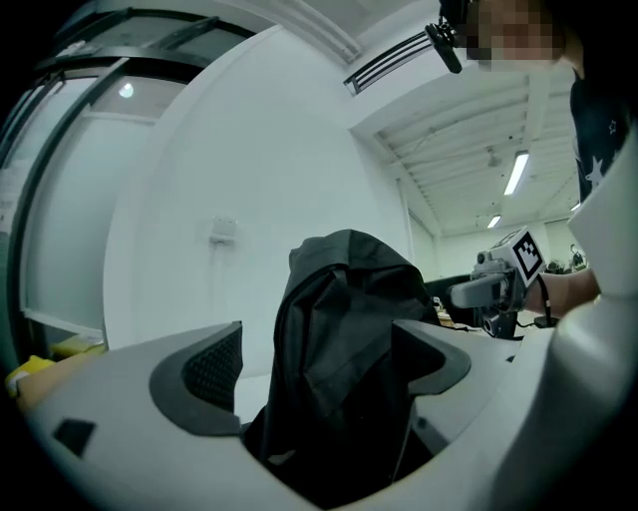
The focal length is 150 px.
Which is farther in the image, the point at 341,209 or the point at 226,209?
the point at 341,209

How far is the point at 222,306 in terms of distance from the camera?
1.409ft

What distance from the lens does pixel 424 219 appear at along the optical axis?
3273 mm

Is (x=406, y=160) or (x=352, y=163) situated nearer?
(x=352, y=163)

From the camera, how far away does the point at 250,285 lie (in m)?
0.505

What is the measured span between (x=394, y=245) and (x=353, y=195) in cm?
73.7

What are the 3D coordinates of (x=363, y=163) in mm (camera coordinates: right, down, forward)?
(395, -841, 1239)

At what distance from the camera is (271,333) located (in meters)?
0.525

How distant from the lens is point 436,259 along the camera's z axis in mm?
4391

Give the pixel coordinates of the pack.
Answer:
[339, 349]

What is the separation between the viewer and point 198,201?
1.336 feet

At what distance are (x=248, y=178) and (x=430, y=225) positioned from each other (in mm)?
4785

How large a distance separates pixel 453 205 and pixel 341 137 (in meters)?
3.500

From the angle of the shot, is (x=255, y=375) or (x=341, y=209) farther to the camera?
(x=341, y=209)

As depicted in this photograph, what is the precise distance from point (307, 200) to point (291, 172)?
0.163 m

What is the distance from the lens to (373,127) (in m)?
1.140

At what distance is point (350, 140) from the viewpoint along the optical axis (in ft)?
3.803

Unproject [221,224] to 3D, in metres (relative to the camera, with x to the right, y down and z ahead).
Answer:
(-0.329, -0.100, 0.443)
